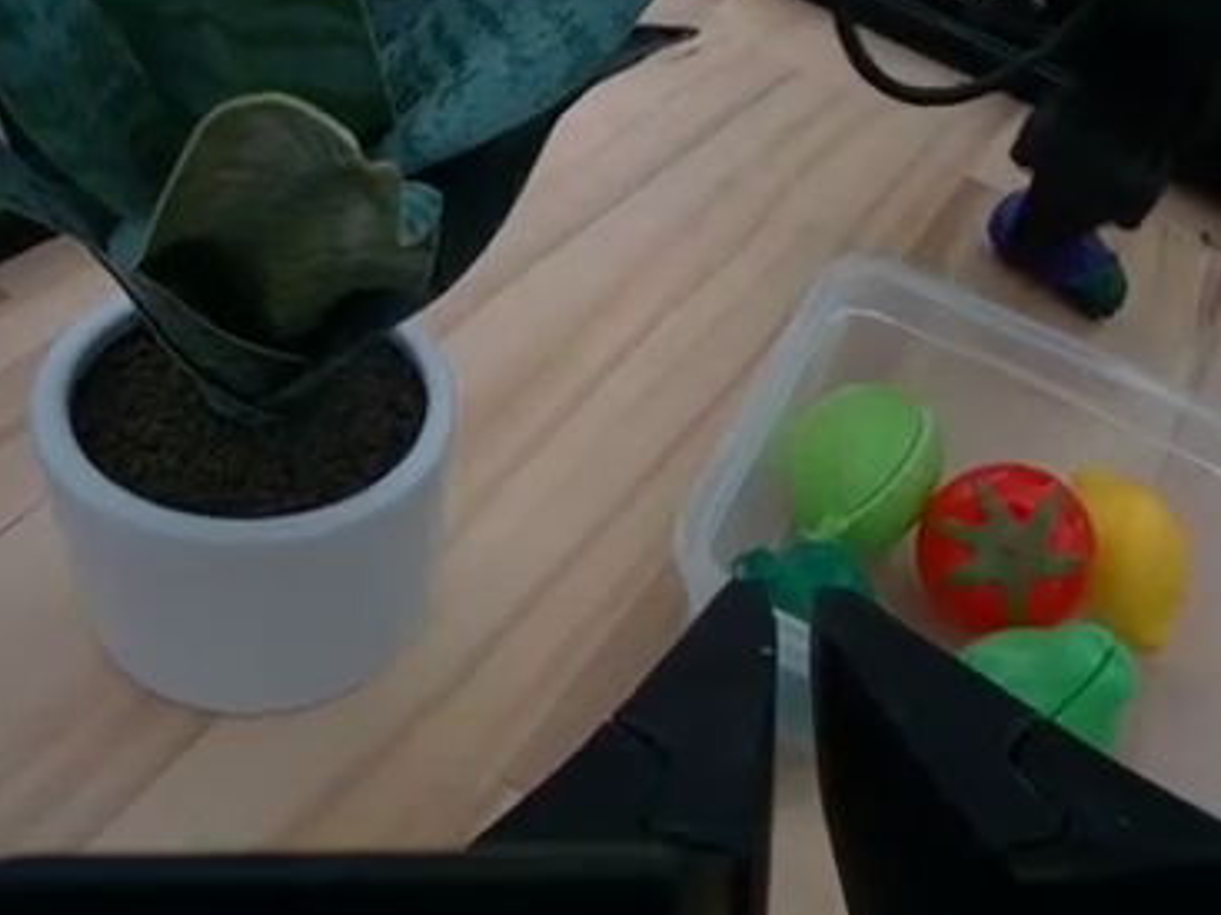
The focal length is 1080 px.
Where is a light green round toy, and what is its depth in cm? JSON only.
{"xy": [1062, 667], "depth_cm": 29.3}
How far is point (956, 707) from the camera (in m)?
0.077
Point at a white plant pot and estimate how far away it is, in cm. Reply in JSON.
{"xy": [257, 613], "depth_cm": 25.6}
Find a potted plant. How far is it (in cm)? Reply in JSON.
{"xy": [301, 34], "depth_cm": 17.8}
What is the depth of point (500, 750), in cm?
29.5
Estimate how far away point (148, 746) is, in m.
0.273
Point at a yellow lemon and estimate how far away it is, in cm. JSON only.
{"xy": [1142, 547], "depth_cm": 34.6}
